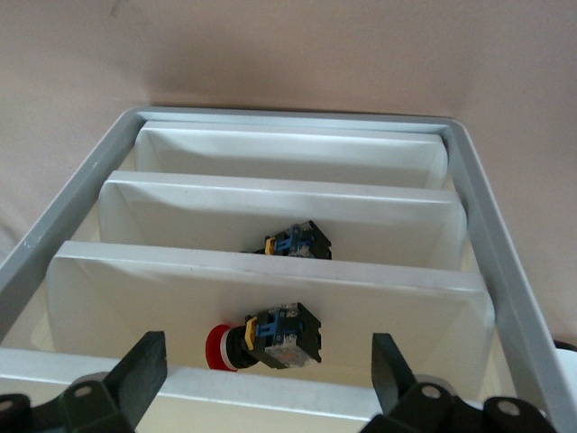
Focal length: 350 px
Point to the stacked white drawers.
(270, 271)
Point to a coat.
not in this picture
Check: the spot at (154, 346) nearer than 2 inches to camera? (yes/no)
no
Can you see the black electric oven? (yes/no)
no
red-capped button visible? (yes/no)
yes
